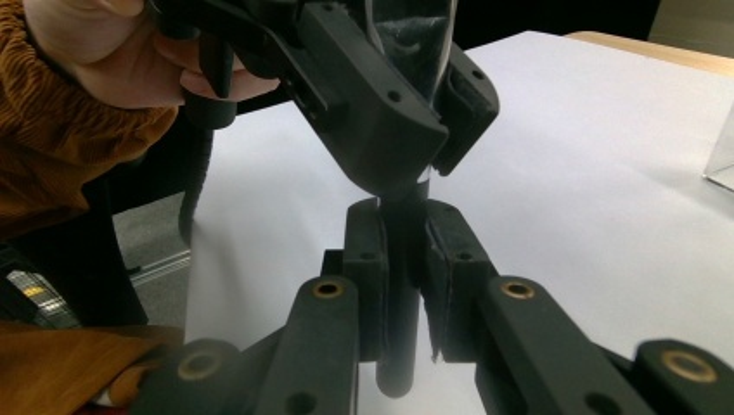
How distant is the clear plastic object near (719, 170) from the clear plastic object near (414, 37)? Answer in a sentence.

Measured in 3D, the distance from the clear plastic object near (414, 37) to the clear plastic object near (719, 170) is 0.268 meters.

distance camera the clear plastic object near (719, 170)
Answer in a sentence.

In camera coordinates, the clear plastic object near (719, 170) has a depth of 0.238 meters.

